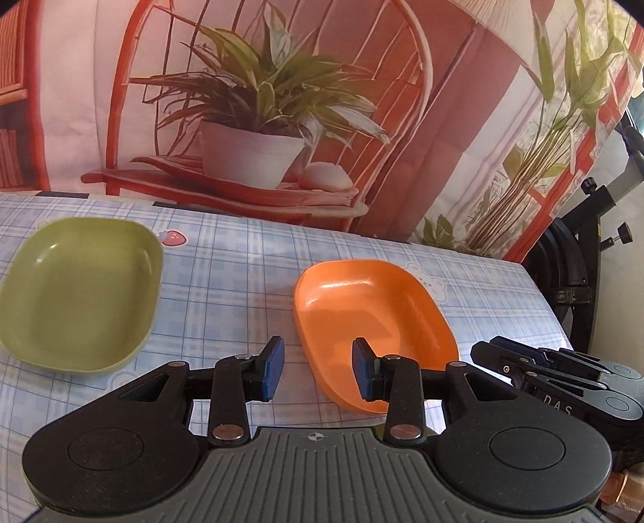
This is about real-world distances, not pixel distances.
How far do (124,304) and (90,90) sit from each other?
294mm

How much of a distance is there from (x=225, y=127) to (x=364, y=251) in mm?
240

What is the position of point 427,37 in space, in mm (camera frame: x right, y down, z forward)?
(142, -299, 276)

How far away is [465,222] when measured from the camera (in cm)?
56.7

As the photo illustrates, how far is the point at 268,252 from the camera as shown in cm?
31.3

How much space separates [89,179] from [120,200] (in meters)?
0.134

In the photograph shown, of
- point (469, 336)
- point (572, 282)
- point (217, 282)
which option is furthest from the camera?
point (572, 282)

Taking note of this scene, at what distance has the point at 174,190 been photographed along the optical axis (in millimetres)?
398

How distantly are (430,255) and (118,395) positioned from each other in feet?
1.359

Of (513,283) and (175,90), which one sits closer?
(175,90)

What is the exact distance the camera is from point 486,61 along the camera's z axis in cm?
30.0

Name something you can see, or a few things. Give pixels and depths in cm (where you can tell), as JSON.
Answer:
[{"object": "orange bowl", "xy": [370, 314], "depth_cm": 29.2}, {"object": "checked tablecloth", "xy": [226, 282], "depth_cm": 26.8}, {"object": "exercise bike", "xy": [580, 250]}, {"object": "green bowl", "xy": [77, 290], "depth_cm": 20.0}]

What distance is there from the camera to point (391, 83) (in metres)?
0.331

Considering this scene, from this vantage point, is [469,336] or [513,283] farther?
[513,283]

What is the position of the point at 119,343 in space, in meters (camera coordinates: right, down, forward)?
(-0.150, 0.054, 0.191)

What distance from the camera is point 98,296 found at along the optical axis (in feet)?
0.681

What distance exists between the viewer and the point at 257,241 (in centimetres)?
32.0

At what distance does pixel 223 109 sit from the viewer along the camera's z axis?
0.325 metres
